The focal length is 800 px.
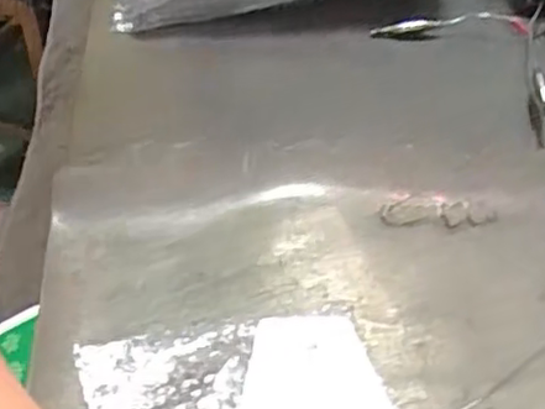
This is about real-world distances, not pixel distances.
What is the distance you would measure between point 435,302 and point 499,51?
155mm

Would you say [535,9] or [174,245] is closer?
[174,245]

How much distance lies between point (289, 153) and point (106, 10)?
13.7 centimetres

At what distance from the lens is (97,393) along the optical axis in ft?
0.775

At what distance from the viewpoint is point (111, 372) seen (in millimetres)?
242

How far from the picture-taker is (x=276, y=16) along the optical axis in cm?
39.5

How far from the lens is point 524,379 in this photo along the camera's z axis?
26.6cm

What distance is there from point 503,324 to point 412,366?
0.119 ft

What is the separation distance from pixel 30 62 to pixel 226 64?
3.736 ft

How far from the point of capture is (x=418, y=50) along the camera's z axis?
15.27 inches

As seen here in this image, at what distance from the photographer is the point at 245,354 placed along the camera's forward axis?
0.253 metres

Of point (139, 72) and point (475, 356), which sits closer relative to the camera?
point (475, 356)

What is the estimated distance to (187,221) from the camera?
0.304m

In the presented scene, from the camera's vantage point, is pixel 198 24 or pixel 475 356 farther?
pixel 198 24

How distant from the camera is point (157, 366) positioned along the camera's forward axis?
0.809 ft

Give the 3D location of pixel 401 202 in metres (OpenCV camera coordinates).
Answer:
(0.050, -0.001, 0.314)

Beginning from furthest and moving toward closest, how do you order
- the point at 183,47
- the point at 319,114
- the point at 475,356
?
the point at 183,47
the point at 319,114
the point at 475,356

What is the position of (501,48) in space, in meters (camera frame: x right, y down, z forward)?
(0.108, -0.074, 0.386)

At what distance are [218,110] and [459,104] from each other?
107 millimetres

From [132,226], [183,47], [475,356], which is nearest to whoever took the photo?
[475,356]

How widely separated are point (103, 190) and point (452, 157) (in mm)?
144

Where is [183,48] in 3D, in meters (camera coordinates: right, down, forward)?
(-0.043, -0.075, 0.386)

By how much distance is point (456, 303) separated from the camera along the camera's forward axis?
0.284m
